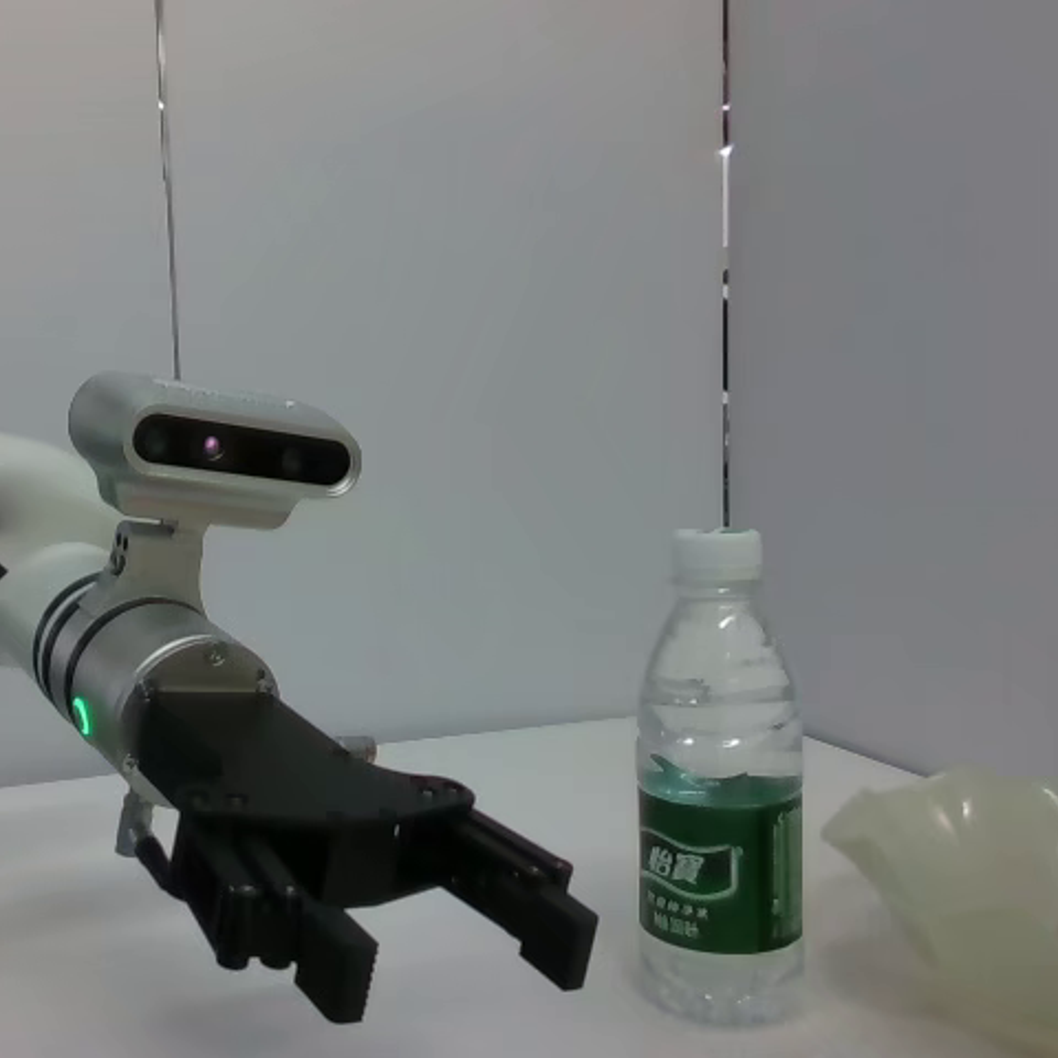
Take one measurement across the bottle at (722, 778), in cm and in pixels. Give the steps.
Actual span ≈ 5.8 cm
Edges: (638, 778), (801, 778)
Span in the image = 801 - 638 = 163 px
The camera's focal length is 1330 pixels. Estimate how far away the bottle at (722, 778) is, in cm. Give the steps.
Distance from the camera = focal length × actual span / span in the image = 1330 × 5.8 / 163 = 47.3 cm
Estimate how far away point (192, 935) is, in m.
0.579
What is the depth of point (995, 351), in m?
0.730
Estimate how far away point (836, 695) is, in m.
0.876
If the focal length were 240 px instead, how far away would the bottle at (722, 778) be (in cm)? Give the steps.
Distance from the camera = focal length × actual span / span in the image = 240 × 5.8 / 163 = 8.5 cm
